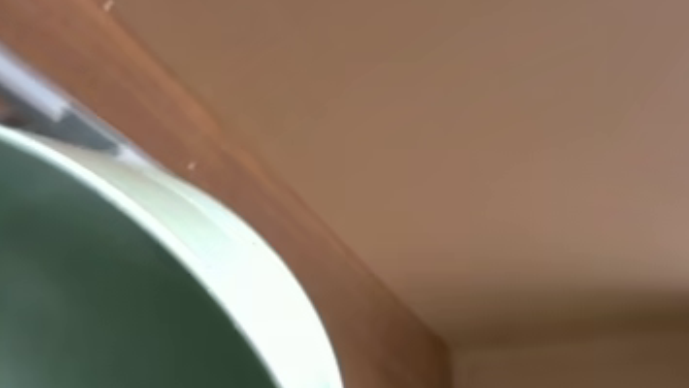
Which sits in front relative to the camera, point <385, 134> or point <668, 336>? point <385, 134>
i need the depth for point <160, 127>
Report lengths in centimetres. 44.8
Quick one: depth of point <610, 301>? Report lengths in centimetres. 93.9
Is distance camera to point <534, 367> smaller than 200 cm? yes
